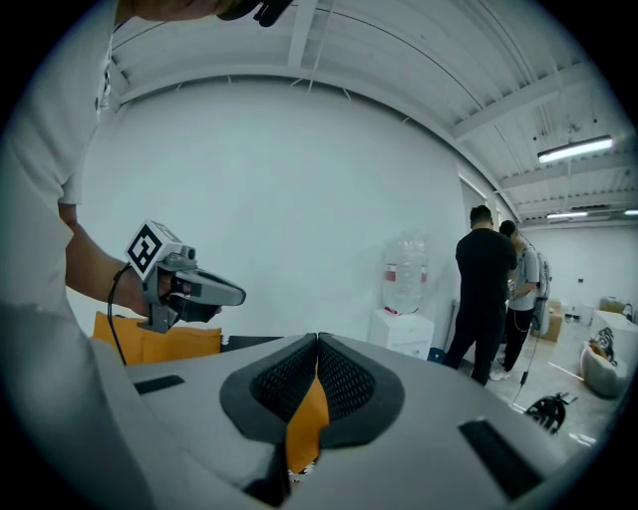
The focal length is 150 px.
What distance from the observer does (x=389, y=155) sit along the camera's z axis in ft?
3.733

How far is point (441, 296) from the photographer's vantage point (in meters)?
1.312

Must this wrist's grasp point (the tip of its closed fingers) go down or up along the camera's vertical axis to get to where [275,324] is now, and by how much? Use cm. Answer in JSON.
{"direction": "down", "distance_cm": 36.8}

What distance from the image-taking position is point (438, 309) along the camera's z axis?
1.303m

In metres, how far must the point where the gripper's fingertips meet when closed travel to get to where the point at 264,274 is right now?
0.854

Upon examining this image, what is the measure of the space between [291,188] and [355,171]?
0.516m

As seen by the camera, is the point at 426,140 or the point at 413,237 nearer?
the point at 413,237

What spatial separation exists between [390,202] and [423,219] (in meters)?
0.412

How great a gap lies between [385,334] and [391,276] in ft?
1.105

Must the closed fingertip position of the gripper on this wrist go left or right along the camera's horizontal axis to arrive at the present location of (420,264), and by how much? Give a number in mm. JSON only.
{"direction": "right", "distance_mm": 572}

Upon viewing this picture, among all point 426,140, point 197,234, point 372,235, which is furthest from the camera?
point 426,140

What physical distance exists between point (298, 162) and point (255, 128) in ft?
1.448

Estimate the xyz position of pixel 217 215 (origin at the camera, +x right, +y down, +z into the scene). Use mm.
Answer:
(-643, -270, 813)

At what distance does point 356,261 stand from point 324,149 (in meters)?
0.869

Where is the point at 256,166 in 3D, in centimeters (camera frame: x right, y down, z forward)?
(-42.8, -61.4, 86.7)

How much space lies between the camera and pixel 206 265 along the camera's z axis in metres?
0.798

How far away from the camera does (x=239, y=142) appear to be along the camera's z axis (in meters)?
0.828

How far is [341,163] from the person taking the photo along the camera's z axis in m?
1.018

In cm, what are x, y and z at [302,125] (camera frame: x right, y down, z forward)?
(-14.4, -104.4, 93.9)

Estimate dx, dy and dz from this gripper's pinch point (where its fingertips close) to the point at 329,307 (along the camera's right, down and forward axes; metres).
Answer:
(0.064, 0.277, 0.889)

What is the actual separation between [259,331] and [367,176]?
4.469ft

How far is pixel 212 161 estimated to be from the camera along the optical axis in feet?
2.584

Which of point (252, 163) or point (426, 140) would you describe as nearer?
point (252, 163)

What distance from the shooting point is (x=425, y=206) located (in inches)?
48.83

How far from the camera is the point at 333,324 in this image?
100.3 centimetres

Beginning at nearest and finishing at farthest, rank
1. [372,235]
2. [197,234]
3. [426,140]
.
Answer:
[197,234]
[372,235]
[426,140]
